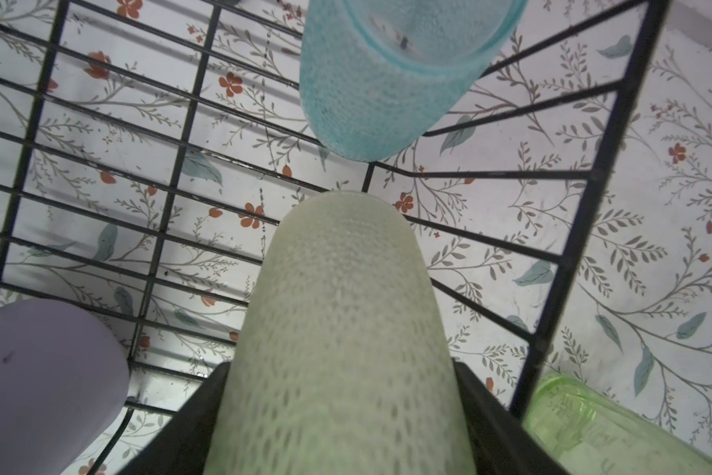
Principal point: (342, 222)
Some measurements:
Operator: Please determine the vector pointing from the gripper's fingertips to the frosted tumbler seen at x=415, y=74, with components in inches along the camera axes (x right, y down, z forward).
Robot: (0.8, -3.4, -0.8)
